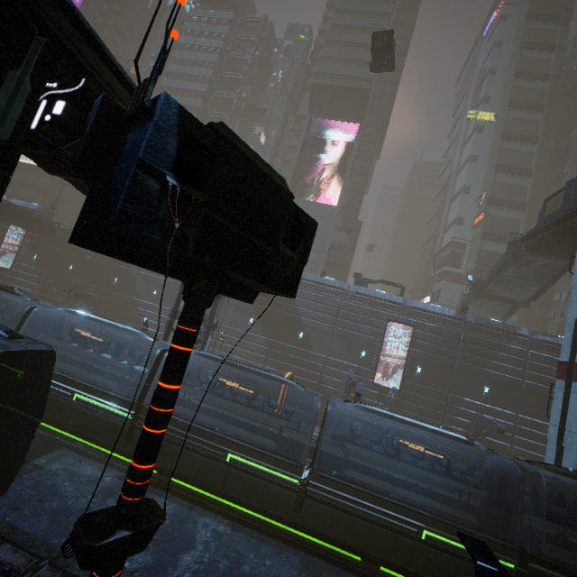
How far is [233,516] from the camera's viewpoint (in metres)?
12.9

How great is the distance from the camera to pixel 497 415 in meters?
26.7

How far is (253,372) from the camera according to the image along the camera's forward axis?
1424 centimetres

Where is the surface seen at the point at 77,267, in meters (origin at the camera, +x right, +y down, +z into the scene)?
(-26.31, -2.65, 36.06)

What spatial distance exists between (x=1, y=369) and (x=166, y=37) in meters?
10.3

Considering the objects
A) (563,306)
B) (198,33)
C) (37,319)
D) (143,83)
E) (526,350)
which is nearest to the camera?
(143,83)

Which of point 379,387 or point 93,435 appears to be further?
point 379,387

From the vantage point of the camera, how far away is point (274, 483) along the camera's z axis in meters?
12.3

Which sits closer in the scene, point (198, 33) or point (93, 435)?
point (93, 435)

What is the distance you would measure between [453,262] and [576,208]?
30191 mm

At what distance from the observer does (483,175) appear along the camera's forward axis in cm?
5028

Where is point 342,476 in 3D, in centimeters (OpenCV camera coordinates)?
(236, 829, 1272)

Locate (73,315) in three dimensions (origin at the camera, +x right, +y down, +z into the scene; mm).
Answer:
(-26039, 3330, 34938)

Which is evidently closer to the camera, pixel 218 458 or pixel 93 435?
pixel 218 458

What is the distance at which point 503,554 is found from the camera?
423 inches

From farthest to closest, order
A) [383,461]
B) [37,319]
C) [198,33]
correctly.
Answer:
[198,33]
[37,319]
[383,461]

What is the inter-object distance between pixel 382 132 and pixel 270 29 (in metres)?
28.9

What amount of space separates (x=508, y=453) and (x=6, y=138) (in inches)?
1468

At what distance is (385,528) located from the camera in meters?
11.4

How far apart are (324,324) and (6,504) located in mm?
24687

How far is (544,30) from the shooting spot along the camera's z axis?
5059 centimetres

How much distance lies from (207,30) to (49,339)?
201 feet

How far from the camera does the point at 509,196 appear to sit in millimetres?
46500
